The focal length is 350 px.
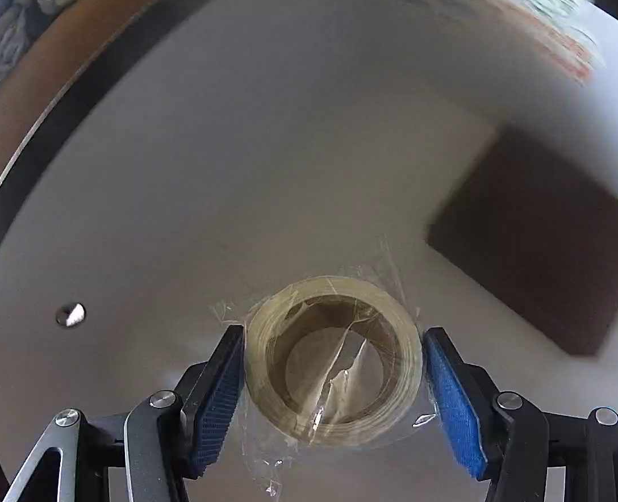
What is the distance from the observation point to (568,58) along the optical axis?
3.50 inches

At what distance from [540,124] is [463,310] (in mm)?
95

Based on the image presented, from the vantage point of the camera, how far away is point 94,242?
0.498ft

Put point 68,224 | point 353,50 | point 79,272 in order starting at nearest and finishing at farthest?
point 68,224
point 79,272
point 353,50

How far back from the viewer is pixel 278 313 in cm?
12.1

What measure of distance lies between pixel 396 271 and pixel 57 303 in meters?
0.179

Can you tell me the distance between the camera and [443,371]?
0.090 meters

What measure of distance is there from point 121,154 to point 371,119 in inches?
5.16

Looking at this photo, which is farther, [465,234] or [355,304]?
[465,234]

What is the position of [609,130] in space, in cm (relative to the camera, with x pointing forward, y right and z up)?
(9.5, 11.9, 4.8)

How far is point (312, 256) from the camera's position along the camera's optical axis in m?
0.174

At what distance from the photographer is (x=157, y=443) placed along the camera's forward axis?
0.059 meters

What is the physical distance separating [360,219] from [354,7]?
0.116 metres

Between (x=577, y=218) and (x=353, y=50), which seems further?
(x=353, y=50)

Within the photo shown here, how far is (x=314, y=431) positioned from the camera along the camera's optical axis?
0.319ft

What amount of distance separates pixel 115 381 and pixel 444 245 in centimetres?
20.9

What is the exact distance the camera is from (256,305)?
0.574 feet

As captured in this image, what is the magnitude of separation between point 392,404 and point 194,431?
63mm

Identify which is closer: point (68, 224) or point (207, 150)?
point (68, 224)

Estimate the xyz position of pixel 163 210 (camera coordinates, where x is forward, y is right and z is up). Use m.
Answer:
(0.175, -0.078, 0.021)

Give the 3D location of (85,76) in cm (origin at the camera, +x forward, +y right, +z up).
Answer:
(9.8, -8.4, 6.3)

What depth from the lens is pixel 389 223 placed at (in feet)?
0.544

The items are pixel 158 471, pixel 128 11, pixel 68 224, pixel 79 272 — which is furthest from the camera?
pixel 128 11
